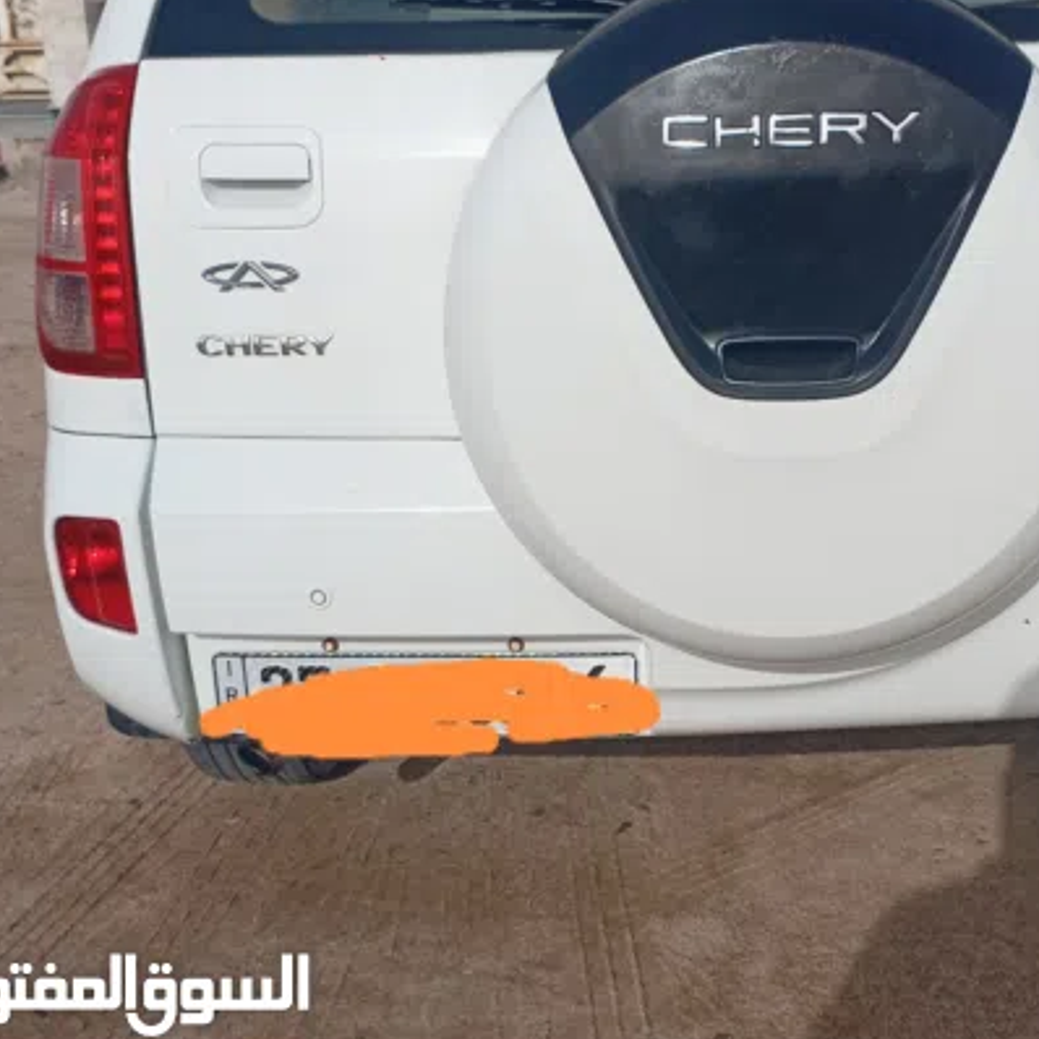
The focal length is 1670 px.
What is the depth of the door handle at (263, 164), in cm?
194.5
